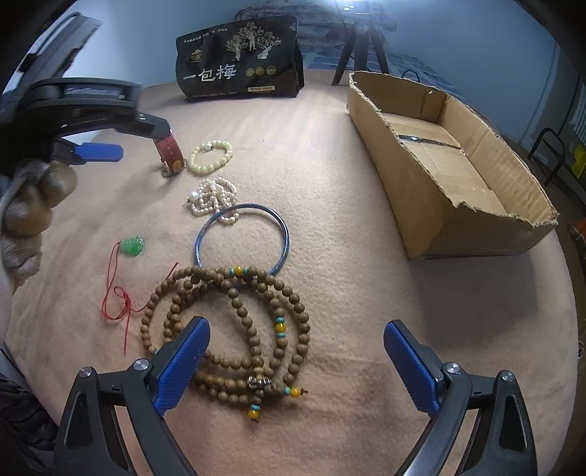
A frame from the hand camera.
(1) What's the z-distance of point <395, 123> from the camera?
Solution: 24.4 cm.
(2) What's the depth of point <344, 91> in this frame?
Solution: 32.6 cm.
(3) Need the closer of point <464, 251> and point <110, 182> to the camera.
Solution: Point <464, 251>.
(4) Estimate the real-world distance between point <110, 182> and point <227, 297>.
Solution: 26.0 cm.
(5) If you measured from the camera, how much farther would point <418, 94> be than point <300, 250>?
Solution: 7.5 cm.
